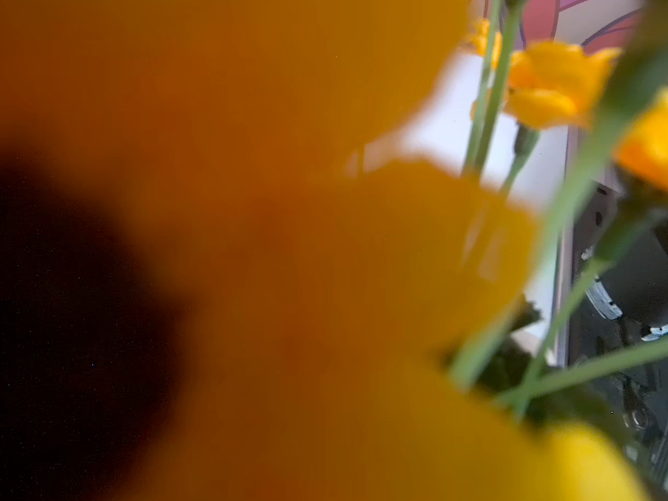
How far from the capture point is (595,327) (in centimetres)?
23.8

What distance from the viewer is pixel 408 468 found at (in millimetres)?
64

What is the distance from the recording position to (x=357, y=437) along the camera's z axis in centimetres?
6.3

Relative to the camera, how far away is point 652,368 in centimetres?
22.5

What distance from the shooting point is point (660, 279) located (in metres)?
0.207
